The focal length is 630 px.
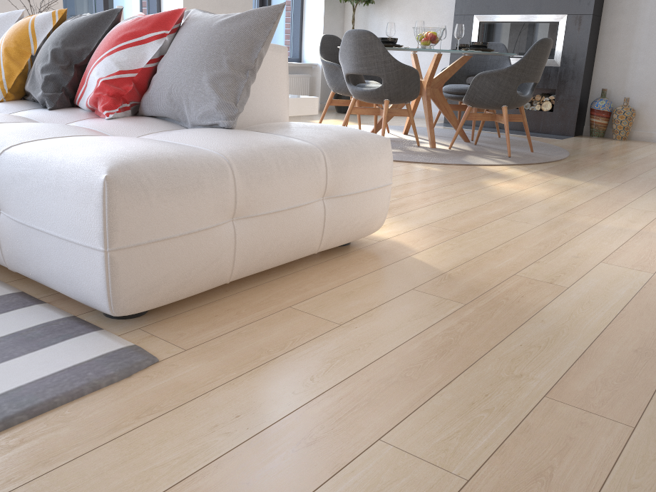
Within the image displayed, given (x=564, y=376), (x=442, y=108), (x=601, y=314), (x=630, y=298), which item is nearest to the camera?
(x=564, y=376)

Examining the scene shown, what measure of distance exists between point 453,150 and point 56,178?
3946 millimetres

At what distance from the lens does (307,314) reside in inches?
68.2

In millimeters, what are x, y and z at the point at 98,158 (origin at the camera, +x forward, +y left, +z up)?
(1492, 545, 208)

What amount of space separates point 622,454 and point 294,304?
0.91 m

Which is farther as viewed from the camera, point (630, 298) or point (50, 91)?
point (50, 91)

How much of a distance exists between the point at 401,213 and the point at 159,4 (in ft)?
15.3

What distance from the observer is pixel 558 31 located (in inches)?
254

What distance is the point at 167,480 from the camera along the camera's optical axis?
104 cm

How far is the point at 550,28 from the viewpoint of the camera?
21.4ft

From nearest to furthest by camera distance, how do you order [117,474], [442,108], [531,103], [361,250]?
[117,474], [361,250], [442,108], [531,103]

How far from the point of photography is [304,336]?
5.23 ft

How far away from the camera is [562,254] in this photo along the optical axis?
7.90 feet

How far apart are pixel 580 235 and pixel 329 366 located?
5.49ft

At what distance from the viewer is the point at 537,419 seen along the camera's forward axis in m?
1.28

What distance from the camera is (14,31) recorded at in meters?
2.74

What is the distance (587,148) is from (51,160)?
513 centimetres

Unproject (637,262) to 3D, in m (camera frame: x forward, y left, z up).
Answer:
(2.37, -1.15, -0.06)

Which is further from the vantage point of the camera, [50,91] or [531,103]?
[531,103]

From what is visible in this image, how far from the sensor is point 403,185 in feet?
11.8

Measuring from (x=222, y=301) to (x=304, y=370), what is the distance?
1.51 ft

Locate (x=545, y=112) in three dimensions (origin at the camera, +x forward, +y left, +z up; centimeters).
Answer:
(671, -230, 142)

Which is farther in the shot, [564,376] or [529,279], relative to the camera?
[529,279]
